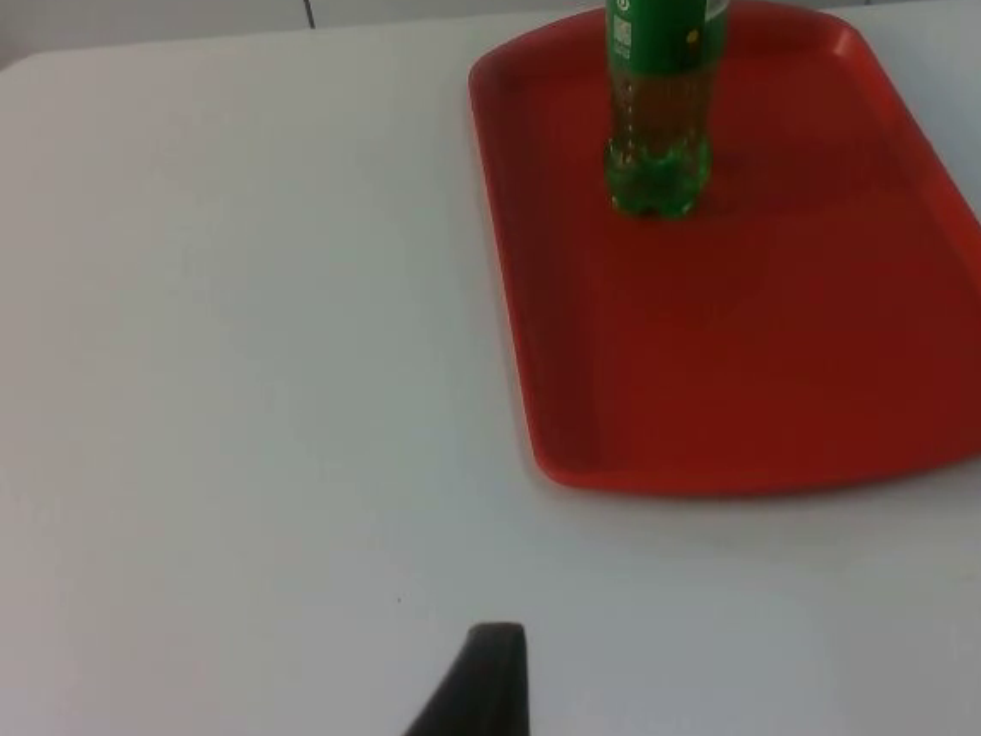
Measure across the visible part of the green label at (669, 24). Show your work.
Real size ≈ 5.6 cm
Edges: (607, 24), (726, 24)
Apparent size = 726 − 607 = 119 px
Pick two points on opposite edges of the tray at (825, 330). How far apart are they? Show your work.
Real size ≈ 25.7 cm
Edges: (505, 286), (966, 205)
Apparent size = √((966 − 505)² + (286 − 205)²) = 468 px
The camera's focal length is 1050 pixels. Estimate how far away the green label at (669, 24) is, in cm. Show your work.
Distance = focal length × real size ÷ apparent size = 1050 × 5.6 ÷ 119 = 49.4 cm
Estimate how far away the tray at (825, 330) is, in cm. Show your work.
Distance = focal length × real size ÷ apparent size = 1050 × 25.7 ÷ 468 = 57.7 cm
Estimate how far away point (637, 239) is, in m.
0.58
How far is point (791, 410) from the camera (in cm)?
49.9
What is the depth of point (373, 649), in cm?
42.7
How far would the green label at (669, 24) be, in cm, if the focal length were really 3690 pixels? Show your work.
Distance = focal length × real size ÷ apparent size = 3690 × 5.6 ÷ 119 = 173.6 cm
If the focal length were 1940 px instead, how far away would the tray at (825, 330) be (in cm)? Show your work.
Distance = focal length × real size ÷ apparent size = 1940 × 25.7 ÷ 468 = 106.5 cm
